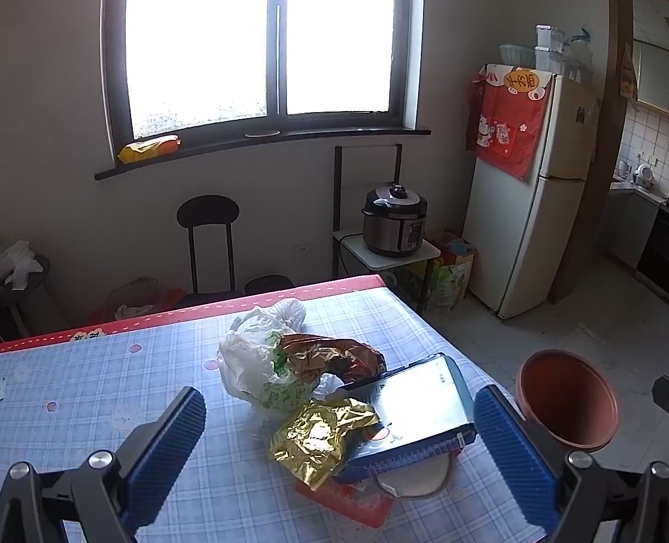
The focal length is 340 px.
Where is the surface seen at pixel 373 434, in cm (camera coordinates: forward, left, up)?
(33.7, -4.2, -18.0)

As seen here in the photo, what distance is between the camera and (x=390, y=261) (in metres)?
1.451

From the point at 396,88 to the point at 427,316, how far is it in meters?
1.271

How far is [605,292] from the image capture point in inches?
80.65

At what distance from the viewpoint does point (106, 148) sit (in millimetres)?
1021

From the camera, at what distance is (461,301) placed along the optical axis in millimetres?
1927

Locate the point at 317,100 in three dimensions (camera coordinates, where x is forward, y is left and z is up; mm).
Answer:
(1490, 87, 839)

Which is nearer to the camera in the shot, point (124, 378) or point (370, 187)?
point (124, 378)

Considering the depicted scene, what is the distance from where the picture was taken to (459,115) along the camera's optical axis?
1.641m

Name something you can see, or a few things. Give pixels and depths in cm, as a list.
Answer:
- brown crumpled wrapper [334,357]: 41.3 cm
- white plastic bag [253,357]: 43.3 cm
- gold foil wrapper [318,438]: 35.2 cm
- blue checked tablecloth [67,383]: 48.3 cm
- blue-white packet [416,411]: 34.1 cm
- black chair [210,242]: 144.1 cm

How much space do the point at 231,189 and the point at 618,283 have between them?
10.072 feet

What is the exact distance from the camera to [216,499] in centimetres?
35.1

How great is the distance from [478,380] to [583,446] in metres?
0.257

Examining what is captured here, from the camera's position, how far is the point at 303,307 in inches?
25.03

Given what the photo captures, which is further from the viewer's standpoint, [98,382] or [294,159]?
[294,159]

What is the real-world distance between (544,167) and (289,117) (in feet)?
3.953

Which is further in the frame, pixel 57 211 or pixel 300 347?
pixel 57 211

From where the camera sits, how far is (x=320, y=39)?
132.3 centimetres
